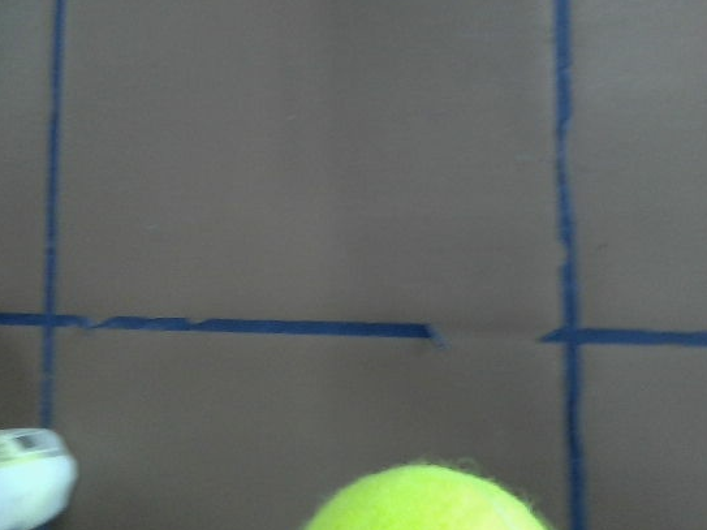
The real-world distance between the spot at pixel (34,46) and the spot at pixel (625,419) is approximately 0.540 m.
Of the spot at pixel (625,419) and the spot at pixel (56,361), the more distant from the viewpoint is the spot at pixel (56,361).
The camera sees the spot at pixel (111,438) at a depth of 0.466 m.
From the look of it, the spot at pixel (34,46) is 0.513 m from the camera.
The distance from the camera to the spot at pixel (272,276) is 0.440 m.
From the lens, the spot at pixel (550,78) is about 0.395 m away.
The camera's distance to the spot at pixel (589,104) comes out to 0.387 m.
